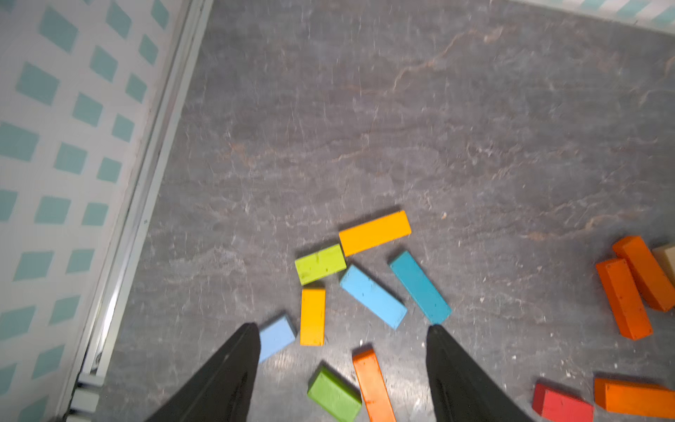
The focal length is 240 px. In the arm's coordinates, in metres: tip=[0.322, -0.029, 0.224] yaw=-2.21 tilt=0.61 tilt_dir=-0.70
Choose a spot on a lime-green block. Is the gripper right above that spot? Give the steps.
Lime-green block: at (324, 262)
Where the gripper would land: (334, 272)
Offset right in the picture ~ -0.012 m
Offset up in the picture ~ 0.012 m
Picture right, in the arm's axes = (cos(yaw), sin(yaw)) = (cos(-2.21), sin(-2.21)) = (-0.597, -0.803)
Picture up, in the arm's axes = (-sin(yaw), cos(yaw)) = (0.803, -0.597)
Move = offset right * picture right + offset up * picture up = -0.012 * (-0.597, -0.803) + 0.012 * (0.803, -0.597) = (0.017, 0.002) m
Target = tip + move = (0.322, -0.029) + (0.017, 0.002) = (0.339, -0.027) m
Distance to move = sqrt(0.017**2 + 0.002**2) = 0.017 m
Lined up (within 0.02 m)? 0.017 < 0.02, so yes
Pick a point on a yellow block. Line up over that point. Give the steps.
Yellow block: at (390, 227)
Where the gripper would land: (334, 272)
Offset right in the picture ~ 0.073 m
Offset up in the picture ~ 0.053 m
Picture right, in the arm's axes = (cos(yaw), sin(yaw)) = (cos(-2.21), sin(-2.21)) = (-0.597, -0.803)
Picture up, in the arm's axes = (-sin(yaw), cos(yaw)) = (0.803, -0.597)
Move = offset right * picture right + offset up * picture up = 0.073 * (-0.597, -0.803) + 0.053 * (0.803, -0.597) = (-0.001, -0.090) m
Target = tip + move = (0.322, -0.029) + (-0.001, -0.090) = (0.321, -0.119) m
Distance to move = sqrt((-0.001)**2 + (-0.090)**2) = 0.090 m
Lined up before moving (within 0.02 m)? 0.090 >= 0.02, so no
